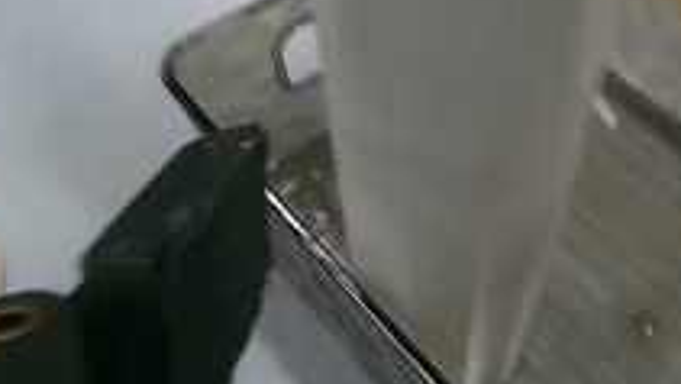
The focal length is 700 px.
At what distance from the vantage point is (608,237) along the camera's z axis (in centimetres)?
23.3

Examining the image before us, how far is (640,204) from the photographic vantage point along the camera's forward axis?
0.238 metres

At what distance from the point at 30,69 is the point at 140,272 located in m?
0.260

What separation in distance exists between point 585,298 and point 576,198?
37 millimetres

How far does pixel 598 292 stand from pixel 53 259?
0.184m

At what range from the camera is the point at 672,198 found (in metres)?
0.238

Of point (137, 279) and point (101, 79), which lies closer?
point (137, 279)

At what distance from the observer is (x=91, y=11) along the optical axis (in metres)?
0.315

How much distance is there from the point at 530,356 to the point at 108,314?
0.562 feet

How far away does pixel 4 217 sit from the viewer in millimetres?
265

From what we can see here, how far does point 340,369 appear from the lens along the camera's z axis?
0.730ft

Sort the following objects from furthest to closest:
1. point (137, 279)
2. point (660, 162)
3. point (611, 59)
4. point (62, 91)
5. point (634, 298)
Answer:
point (62, 91) > point (611, 59) > point (660, 162) > point (634, 298) > point (137, 279)

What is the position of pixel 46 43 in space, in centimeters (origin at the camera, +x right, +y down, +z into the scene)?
(-12.2, -6.3, 30.8)

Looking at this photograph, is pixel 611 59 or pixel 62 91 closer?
pixel 611 59

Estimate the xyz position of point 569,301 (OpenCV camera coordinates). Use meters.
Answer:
(0.075, 0.036, 0.224)

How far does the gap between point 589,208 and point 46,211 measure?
0.192 m

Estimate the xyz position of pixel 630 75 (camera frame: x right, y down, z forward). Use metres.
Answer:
(0.114, -0.045, 0.261)

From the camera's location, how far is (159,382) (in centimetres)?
7.3

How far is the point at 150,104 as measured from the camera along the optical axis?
0.284m

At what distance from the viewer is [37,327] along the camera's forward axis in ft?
0.232

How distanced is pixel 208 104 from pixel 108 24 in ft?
0.456

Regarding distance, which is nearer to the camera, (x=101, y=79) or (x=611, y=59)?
(x=611, y=59)

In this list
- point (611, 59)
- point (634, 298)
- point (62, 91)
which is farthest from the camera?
point (62, 91)
